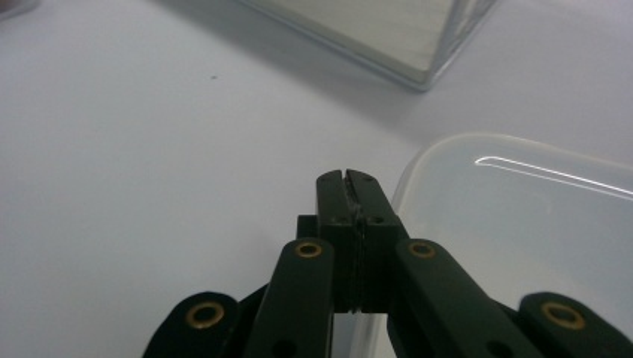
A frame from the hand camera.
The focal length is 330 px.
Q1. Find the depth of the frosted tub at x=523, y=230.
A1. 16.3 centimeters

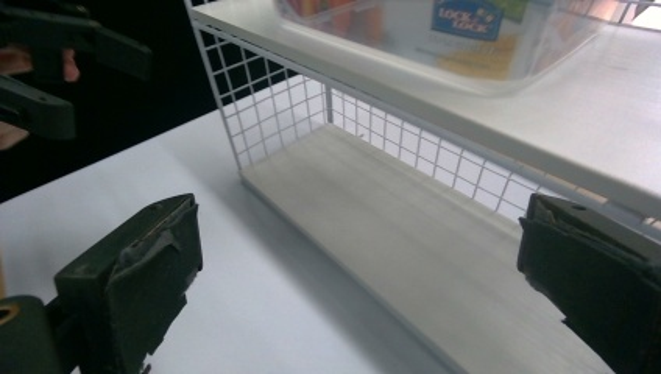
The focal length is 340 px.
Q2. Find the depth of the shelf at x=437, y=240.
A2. 32.1 centimeters

